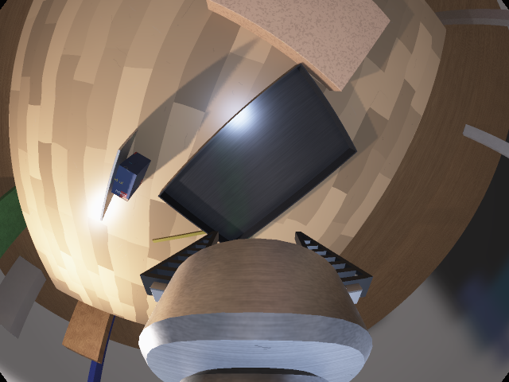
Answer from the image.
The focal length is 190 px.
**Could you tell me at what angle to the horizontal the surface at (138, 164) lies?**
90 deg.

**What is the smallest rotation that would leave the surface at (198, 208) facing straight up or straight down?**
0 deg.

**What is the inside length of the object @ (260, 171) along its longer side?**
32.7 cm.

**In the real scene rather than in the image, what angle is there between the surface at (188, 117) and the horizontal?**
0 deg.

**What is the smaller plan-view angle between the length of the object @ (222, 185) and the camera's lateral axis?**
41 deg.

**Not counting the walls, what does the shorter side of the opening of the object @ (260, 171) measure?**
19.0 cm.

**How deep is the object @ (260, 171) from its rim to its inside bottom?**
2.4 cm.

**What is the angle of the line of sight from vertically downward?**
29 deg.

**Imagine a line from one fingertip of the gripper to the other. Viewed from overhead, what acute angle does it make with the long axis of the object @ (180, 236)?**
10 deg.

